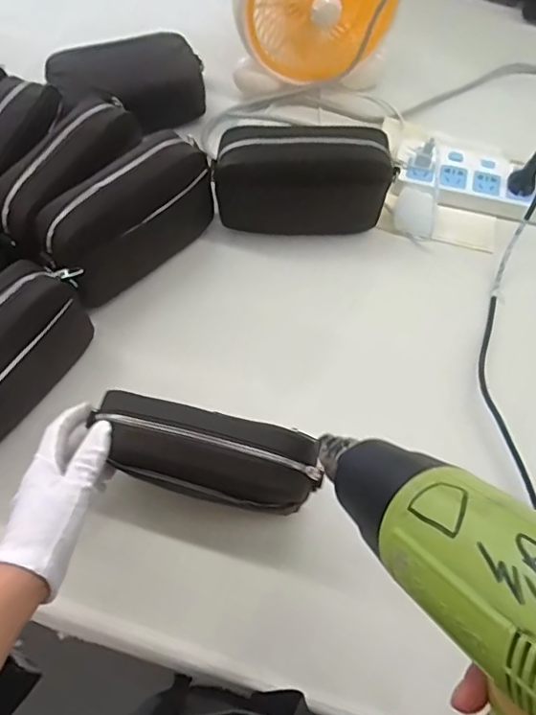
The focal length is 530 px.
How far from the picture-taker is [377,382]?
1.964ft

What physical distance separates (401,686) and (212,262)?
47.6 cm

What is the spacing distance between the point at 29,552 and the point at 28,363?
195 mm

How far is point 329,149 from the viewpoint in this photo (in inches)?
22.23

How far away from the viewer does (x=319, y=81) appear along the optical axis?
0.762m

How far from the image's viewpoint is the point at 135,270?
23.57 inches

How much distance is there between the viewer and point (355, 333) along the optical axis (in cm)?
62.1

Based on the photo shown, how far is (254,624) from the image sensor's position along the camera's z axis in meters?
0.531

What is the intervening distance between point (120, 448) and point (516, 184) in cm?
56.7

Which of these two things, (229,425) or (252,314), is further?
(252,314)

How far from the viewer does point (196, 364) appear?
61.9 centimetres

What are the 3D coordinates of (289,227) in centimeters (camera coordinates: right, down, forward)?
(2.6, -15.8, 65.0)

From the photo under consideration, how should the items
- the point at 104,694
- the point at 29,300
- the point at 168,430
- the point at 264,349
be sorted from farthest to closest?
the point at 104,694 > the point at 264,349 > the point at 29,300 > the point at 168,430

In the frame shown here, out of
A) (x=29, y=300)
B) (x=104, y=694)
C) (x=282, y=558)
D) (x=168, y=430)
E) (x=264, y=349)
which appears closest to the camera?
(x=168, y=430)

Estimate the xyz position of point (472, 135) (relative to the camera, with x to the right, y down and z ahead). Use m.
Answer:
(0.286, -0.310, 0.748)

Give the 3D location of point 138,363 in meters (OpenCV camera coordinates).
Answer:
(-0.147, 0.007, 0.607)

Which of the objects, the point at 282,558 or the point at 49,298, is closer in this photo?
the point at 49,298

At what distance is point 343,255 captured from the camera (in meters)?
0.652

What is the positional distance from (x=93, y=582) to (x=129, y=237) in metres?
0.345

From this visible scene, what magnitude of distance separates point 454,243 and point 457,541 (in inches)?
19.35

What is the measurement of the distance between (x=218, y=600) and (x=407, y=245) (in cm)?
45.1

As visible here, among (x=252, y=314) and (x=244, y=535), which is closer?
(x=244, y=535)

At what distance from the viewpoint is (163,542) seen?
54.5 cm
